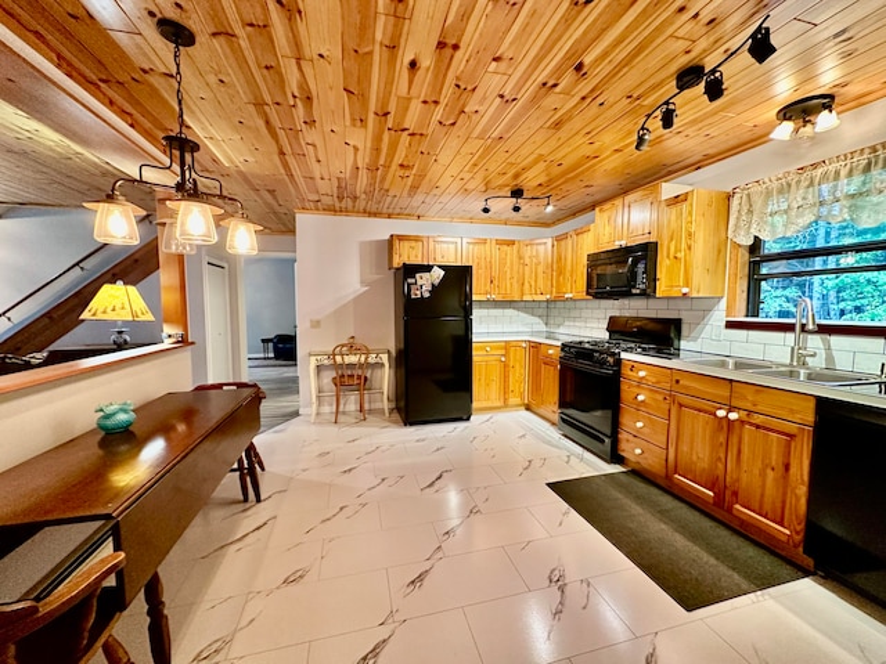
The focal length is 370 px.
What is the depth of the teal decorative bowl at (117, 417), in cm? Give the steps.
Edges: (96, 418), (135, 418)
True span ~ 18.5 cm
Apparent span = 135 - 96 = 39 px
Distance = focal length * true span / apparent span = 370 * 18.5 / 39 = 175.5 cm
